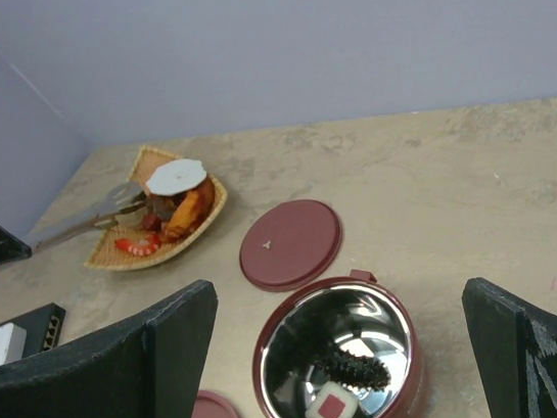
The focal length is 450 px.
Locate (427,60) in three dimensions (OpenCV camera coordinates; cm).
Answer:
(21.8, -21.7, 62.6)

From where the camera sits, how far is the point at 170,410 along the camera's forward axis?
0.366ft

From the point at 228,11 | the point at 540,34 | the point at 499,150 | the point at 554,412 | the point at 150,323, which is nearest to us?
the point at 554,412

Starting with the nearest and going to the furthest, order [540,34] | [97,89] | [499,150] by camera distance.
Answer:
[540,34] → [499,150] → [97,89]

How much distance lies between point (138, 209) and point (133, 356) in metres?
0.635

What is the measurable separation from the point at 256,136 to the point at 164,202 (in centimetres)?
26.1

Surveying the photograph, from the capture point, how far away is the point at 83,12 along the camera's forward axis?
783mm

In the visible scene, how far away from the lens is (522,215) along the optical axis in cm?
50.5

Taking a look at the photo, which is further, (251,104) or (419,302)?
(251,104)

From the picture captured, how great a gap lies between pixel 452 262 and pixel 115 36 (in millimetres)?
662

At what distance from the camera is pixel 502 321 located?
0.105 metres

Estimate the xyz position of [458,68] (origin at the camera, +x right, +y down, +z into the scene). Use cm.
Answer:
(26.2, -20.5, 61.8)

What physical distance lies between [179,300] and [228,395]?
1.416ft

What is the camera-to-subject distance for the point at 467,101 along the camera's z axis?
25.68 inches

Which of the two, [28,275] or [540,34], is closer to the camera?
[540,34]

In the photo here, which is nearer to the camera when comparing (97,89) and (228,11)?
(228,11)

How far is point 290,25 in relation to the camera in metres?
0.662

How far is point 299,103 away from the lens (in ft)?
2.519

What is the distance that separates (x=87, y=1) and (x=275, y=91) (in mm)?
327

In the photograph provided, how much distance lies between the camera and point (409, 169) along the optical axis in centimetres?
64.7

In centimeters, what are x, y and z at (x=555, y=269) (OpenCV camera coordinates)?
(29.9, 6.5, 44.1)

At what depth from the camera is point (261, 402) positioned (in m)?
0.378

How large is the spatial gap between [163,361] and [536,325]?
0.085 metres
